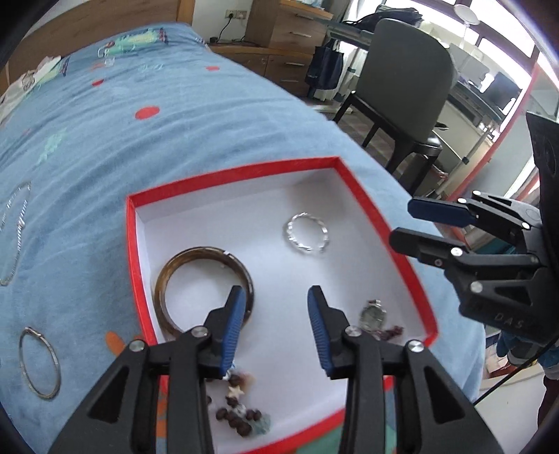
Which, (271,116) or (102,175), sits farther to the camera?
(271,116)

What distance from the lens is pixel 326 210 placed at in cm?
21.3

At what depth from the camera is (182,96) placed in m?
0.303

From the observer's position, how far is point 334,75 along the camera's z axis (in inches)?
47.13

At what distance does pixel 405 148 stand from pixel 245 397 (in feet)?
2.952

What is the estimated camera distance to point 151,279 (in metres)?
0.144

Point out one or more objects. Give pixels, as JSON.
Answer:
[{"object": "hoop", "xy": [39, 363]}, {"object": "brown bangle", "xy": [204, 279]}]

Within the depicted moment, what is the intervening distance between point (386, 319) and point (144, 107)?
0.454 meters

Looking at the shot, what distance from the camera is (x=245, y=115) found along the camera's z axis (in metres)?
0.281

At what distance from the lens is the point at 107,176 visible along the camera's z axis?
0.180 meters

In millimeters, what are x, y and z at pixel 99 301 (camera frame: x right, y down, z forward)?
(-141, 53, 121)

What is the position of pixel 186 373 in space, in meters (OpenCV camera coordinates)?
(-0.029, 0.044, 0.054)

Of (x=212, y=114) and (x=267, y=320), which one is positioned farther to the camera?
(x=212, y=114)

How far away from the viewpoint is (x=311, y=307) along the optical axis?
0.348 feet

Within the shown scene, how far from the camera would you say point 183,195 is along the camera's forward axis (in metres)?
0.162

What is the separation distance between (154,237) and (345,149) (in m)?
0.284

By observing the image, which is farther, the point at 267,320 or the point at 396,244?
the point at 267,320

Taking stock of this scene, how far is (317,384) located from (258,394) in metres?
0.046
